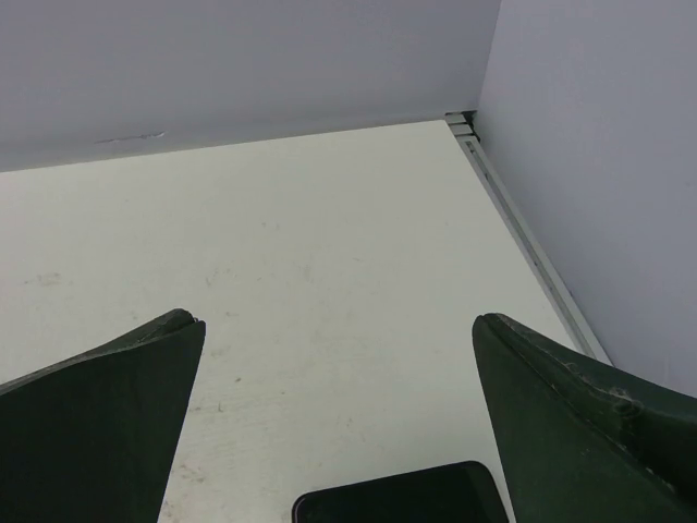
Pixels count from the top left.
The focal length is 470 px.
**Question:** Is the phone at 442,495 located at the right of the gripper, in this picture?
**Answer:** Yep.

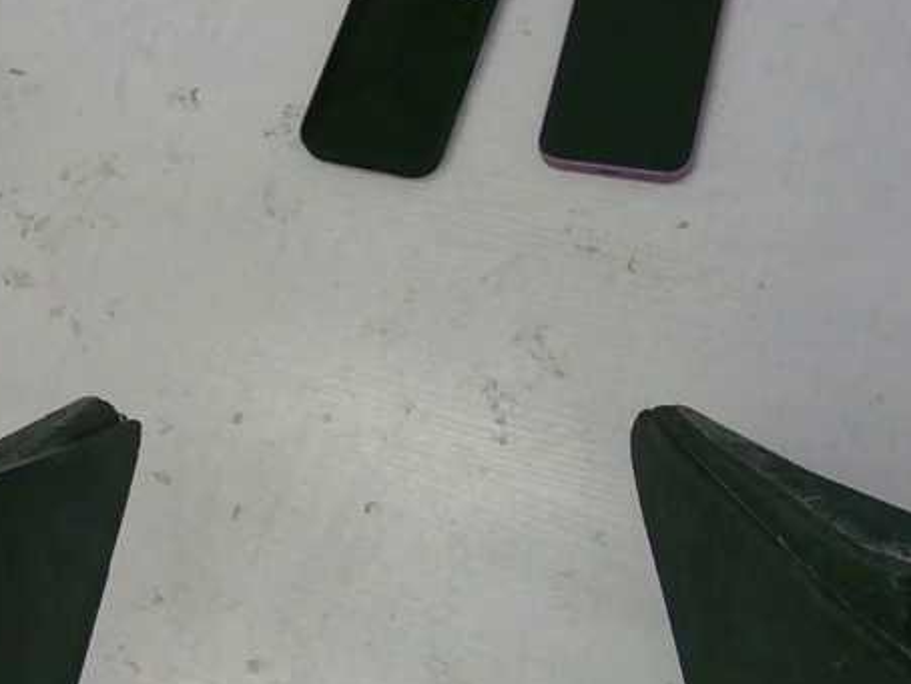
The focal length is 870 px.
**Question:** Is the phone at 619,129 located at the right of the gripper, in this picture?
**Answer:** Yep.

